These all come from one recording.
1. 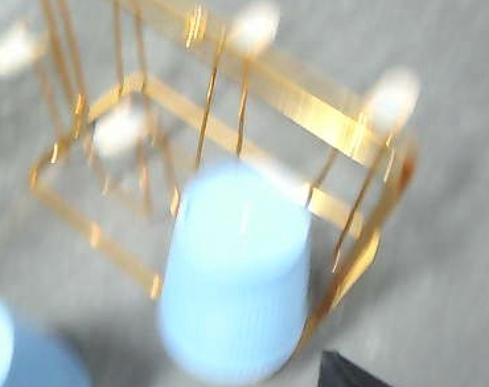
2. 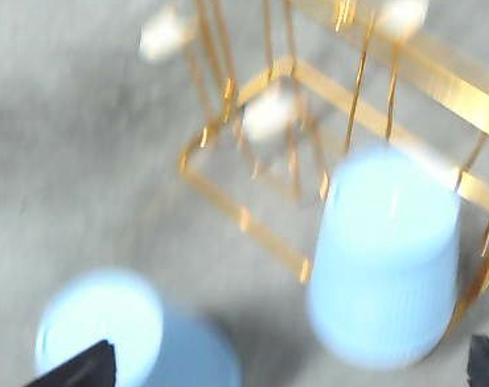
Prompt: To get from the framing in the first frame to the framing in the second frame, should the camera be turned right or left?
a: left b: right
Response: a: left

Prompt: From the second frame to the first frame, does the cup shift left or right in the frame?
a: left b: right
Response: a: left

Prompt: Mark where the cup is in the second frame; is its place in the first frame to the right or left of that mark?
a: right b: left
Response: b: left

